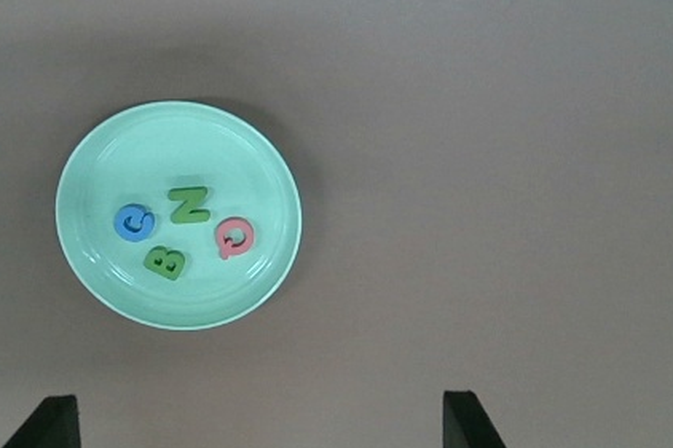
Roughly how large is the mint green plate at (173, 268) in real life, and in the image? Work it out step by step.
Actual size ≈ 19.7 cm
Opposite edges: (56, 215), (300, 215)
Apparent size = 300 − 56 = 244 px
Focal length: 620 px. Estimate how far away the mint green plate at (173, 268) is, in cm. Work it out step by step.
Distance from the camera = focal length × actual size / apparent size = 620 × 19.7 / 244 = 50.1 cm
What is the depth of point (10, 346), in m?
0.556
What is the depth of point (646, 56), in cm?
49.7
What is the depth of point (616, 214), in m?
0.538
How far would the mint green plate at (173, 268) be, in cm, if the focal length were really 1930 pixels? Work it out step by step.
Distance from the camera = focal length × actual size / apparent size = 1930 × 19.7 / 244 = 155.8 cm
